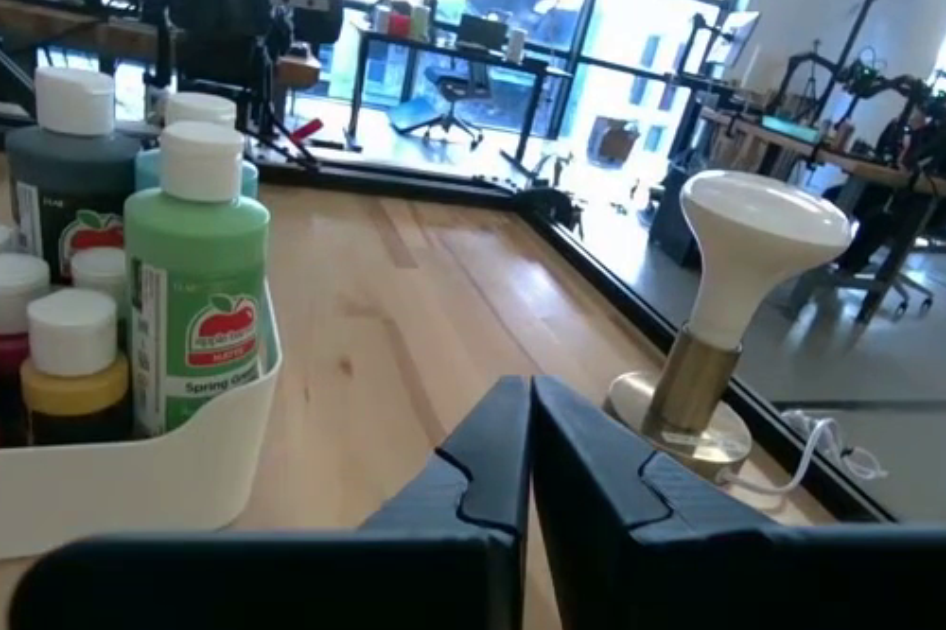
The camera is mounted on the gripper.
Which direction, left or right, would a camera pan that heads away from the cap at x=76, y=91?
right
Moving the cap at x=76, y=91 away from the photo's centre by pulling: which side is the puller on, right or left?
left
